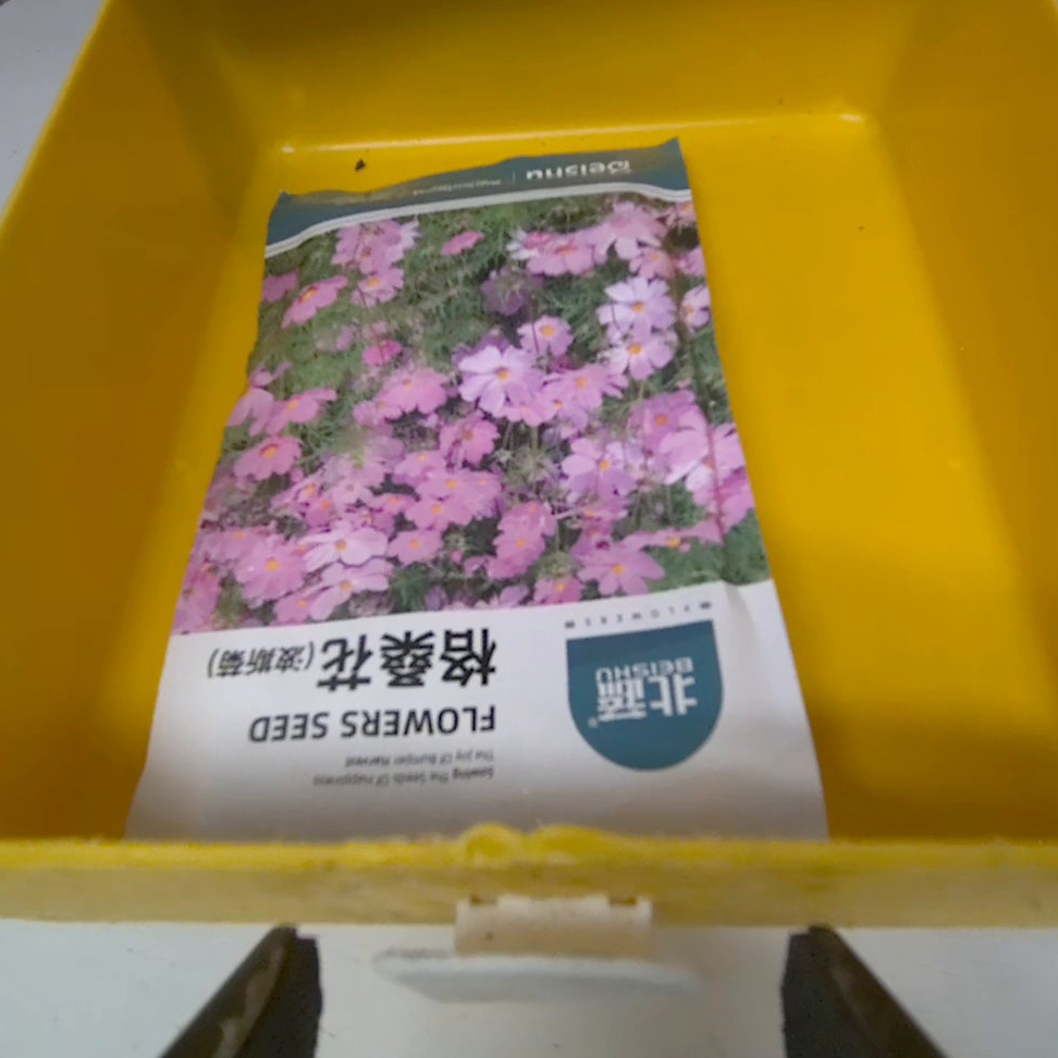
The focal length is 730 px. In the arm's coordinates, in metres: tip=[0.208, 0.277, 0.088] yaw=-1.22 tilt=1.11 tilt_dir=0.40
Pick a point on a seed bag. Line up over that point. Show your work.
Seed bag: at (481, 617)
Where the gripper would land: (568, 1039)
Error right in the picture ~ -0.010 m
Error up in the picture ~ 0.053 m
Picture right, in the arm's axes = (cos(yaw), sin(yaw)) = (cos(-1.22), sin(-1.22)) = (0.344, -0.939)
Picture up, in the arm's axes = (-sin(yaw), cos(yaw)) = (0.939, 0.344)
Move = error right * picture right + error up * picture up = -0.010 * (0.344, -0.939) + 0.053 * (0.939, 0.344) = (0.046, 0.028) m
Goal = tip + move = (0.208, 0.277) + (0.046, 0.028) = (0.254, 0.305) m
Length of the move = sqrt(0.046**2 + 0.028**2) = 0.054 m
Lined up to begin with (within 0.02 m)? 0.054 >= 0.02, so no
